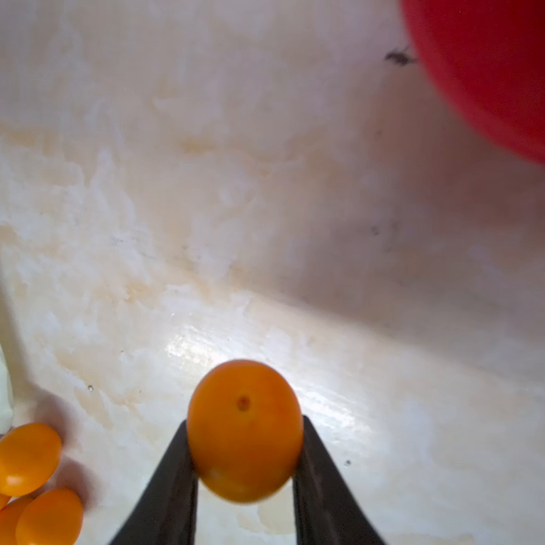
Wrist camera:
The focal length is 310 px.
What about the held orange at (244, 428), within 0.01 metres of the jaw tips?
No.
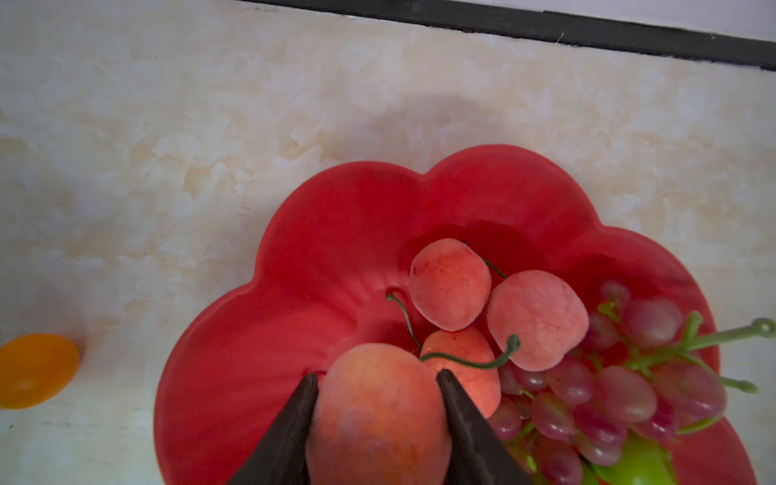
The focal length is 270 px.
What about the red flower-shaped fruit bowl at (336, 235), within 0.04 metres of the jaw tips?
No.
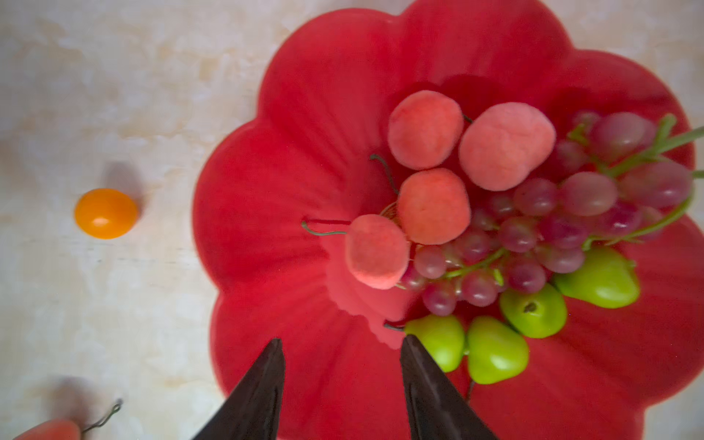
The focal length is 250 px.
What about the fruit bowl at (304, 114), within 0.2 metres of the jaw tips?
Yes.
